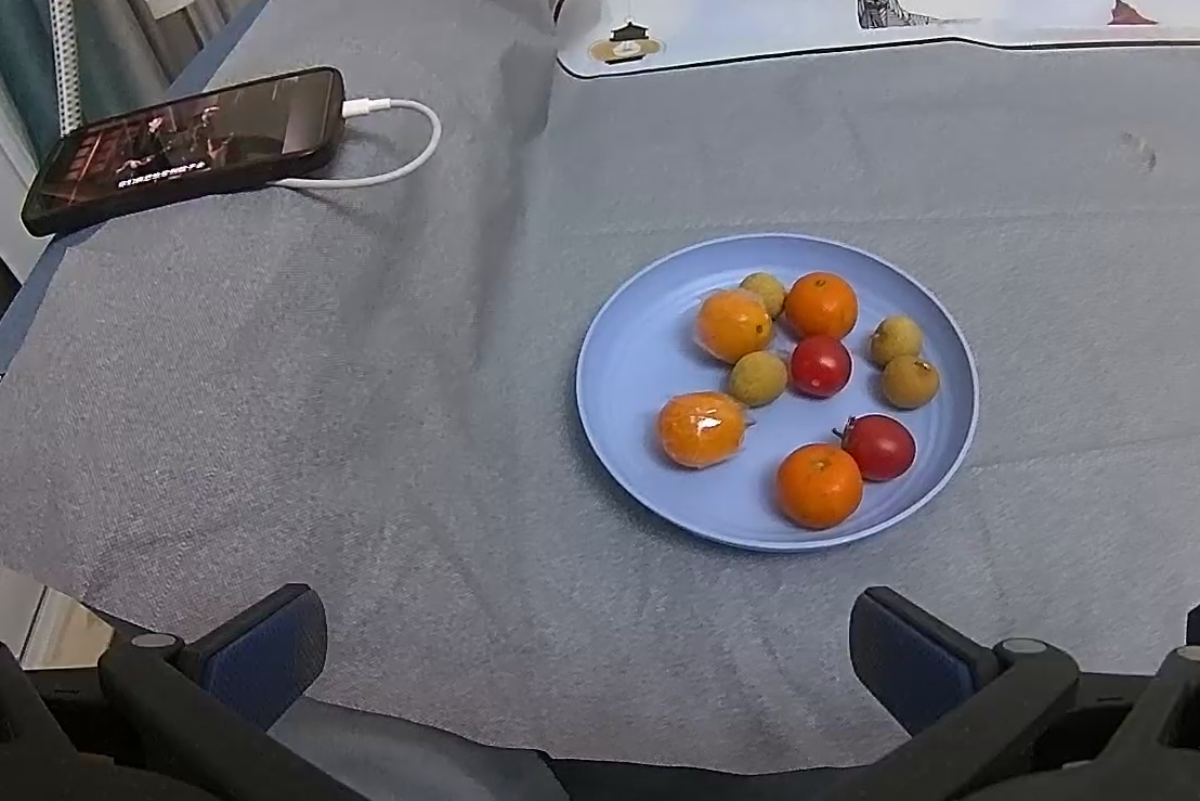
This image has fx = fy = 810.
<question>If the image were wrongly displayed as its mirror image, which way would one look from the black phone to find the yellow-green fruit at pixel (x=757, y=380), right or left?</question>
<answer>Left</answer>
<question>Should I advise someone starting from the black phone to search to the left in the image for the yellow-green fruit at pixel (x=757, y=380)?</question>
<answer>No</answer>
<question>If a waterline drawn on the image rose steadily from its bottom edge, which of the black phone or the yellow-green fruit at pixel (x=757, y=380) would it reach first?</question>
<answer>The yellow-green fruit</answer>
